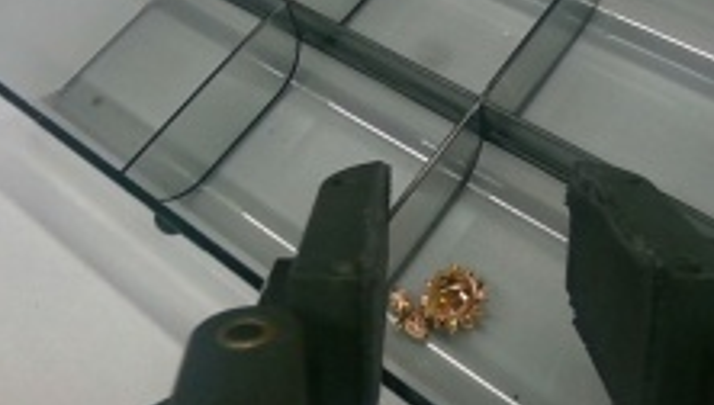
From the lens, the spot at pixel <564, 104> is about 174 mm away.
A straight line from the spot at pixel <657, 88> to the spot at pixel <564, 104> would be 24 mm long.
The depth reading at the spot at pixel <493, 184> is 166 mm.
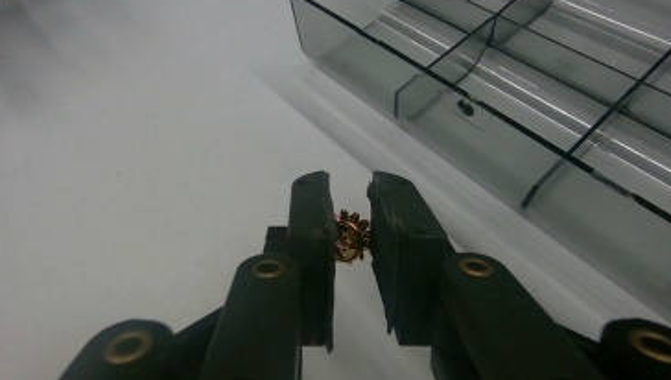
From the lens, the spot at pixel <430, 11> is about 196 mm away.
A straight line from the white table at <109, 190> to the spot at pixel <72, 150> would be 37 mm long.
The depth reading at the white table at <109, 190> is 173 mm.
